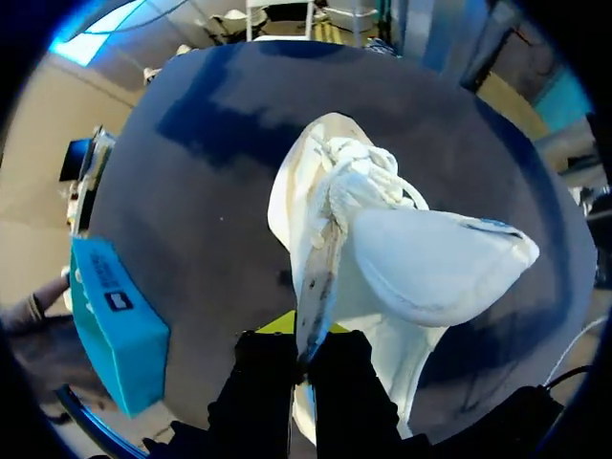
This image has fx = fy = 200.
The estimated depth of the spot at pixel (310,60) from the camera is 27.0 cm.
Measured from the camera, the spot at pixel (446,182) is 20.9 cm away.
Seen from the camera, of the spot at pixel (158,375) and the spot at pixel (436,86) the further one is the spot at pixel (158,375).
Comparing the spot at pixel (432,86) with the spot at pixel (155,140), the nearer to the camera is the spot at pixel (432,86).
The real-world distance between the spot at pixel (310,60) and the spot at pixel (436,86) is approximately 22.9 cm.
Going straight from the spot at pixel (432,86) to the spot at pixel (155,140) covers 59.3 cm.
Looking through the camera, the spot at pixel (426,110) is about 21.8 cm away.
